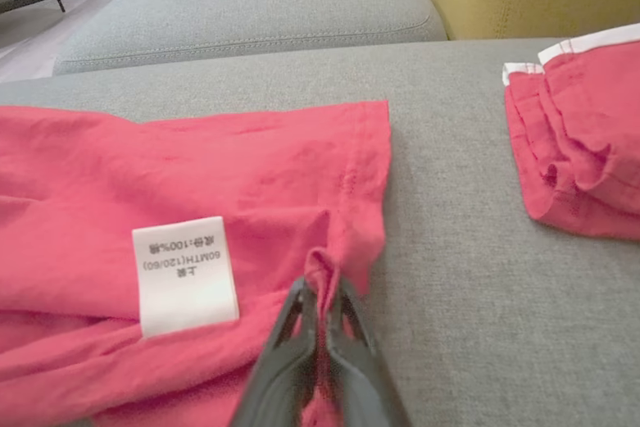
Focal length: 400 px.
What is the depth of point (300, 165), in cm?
16.3
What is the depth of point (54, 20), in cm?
196.5
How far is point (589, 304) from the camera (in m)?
0.14
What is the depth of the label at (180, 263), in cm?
11.5
